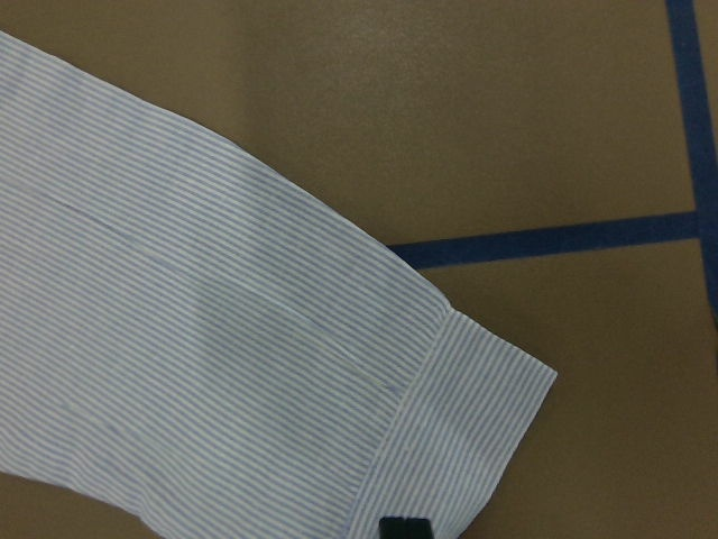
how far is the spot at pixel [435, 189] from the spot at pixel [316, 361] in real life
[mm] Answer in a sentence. Measured in 3D, the distance from the spot at pixel [316, 361] to the spot at pixel [435, 189] is 78 mm.
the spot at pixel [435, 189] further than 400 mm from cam no
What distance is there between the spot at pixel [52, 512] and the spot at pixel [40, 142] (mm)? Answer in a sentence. A straight line from the spot at pixel [52, 512] to the spot at pixel [40, 142] would be 145 mm long.
